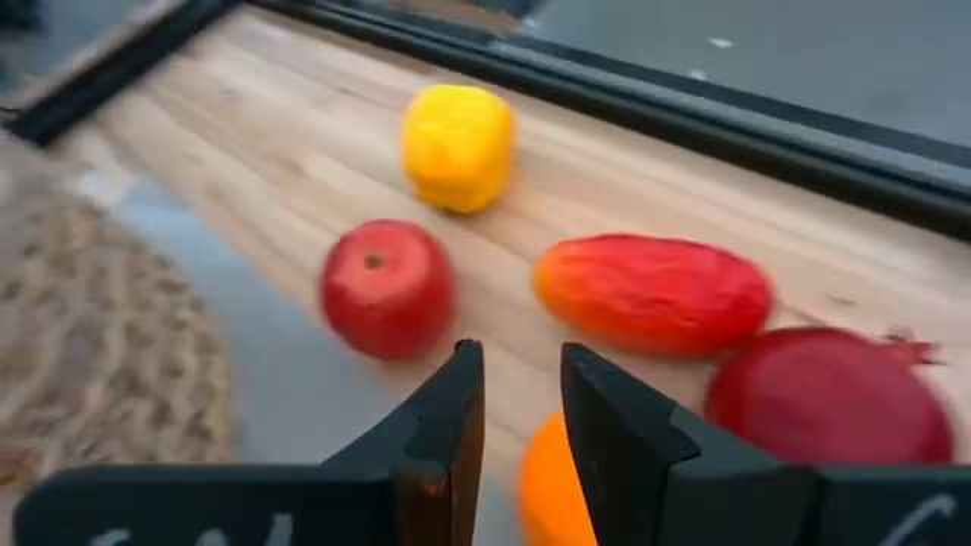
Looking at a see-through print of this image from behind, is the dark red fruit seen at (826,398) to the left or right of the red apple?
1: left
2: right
1
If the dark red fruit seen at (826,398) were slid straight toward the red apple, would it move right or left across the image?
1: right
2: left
2
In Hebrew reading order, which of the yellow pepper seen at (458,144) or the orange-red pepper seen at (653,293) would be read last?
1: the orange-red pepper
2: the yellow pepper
2
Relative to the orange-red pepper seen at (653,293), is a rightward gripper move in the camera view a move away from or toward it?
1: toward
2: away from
1
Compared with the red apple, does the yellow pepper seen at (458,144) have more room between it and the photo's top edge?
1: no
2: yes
1
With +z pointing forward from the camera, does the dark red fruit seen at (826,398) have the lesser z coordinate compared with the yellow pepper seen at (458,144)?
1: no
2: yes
2
